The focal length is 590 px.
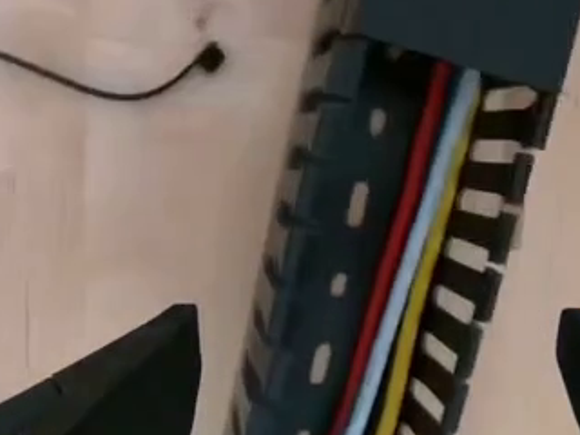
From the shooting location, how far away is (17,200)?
163 millimetres

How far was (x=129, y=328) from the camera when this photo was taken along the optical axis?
0.170m

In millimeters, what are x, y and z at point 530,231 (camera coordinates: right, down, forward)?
(78, 4, 184)

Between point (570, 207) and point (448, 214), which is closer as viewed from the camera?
point (448, 214)

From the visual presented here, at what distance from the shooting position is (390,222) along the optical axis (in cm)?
17.1

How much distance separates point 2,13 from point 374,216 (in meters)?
0.112

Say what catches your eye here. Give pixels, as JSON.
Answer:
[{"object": "cables", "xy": [394, 296]}]

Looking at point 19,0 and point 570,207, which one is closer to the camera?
point 19,0

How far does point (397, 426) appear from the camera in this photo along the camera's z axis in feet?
0.565

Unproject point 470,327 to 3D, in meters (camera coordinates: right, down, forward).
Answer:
(0.048, 0.029, 0.152)

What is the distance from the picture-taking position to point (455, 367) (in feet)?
0.510

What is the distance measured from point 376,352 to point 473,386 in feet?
0.145

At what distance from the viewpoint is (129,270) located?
16.9 centimetres

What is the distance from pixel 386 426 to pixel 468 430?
37 mm

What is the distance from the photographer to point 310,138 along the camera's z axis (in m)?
0.133

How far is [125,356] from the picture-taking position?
3.27 inches

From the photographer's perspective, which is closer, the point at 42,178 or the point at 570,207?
the point at 42,178

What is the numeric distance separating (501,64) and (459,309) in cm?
6.8
